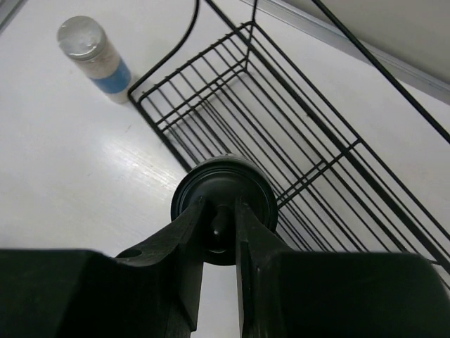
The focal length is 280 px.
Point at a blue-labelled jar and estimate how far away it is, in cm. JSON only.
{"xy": [83, 41], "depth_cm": 35.1}
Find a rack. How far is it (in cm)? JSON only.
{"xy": [241, 98], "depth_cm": 49.6}
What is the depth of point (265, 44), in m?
0.518
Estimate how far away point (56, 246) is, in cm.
44.3
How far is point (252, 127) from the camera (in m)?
0.488
